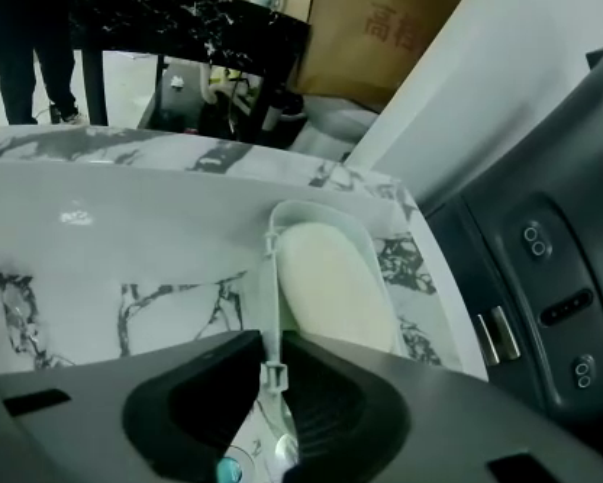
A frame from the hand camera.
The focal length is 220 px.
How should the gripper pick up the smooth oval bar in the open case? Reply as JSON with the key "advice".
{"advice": "Grip it gently by its sides, since it may be slippery, and lift it straight out of the case."}
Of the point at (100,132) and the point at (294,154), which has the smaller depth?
point at (100,132)
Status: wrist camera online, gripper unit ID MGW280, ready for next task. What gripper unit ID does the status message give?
MGW280
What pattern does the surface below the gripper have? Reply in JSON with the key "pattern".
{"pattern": "white with dark marble-like veins"}
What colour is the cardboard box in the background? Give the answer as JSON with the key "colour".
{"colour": "brown"}
